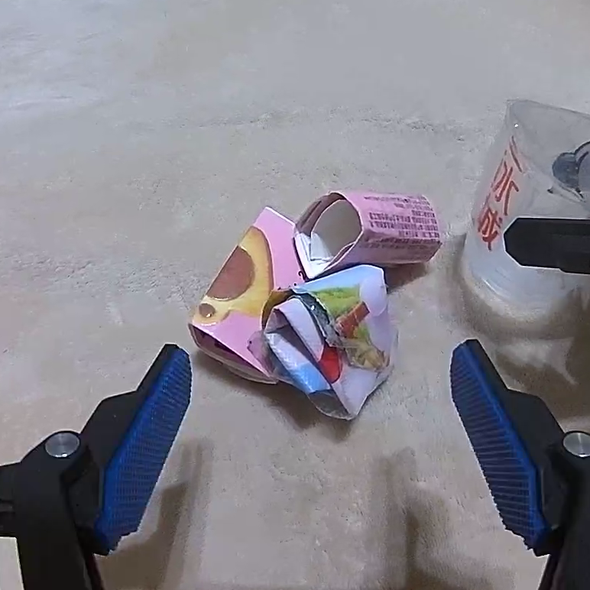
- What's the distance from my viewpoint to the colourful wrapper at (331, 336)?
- 5.9 inches
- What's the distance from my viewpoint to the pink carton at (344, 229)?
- 6.8 inches
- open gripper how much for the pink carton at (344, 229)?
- 1.1 inches
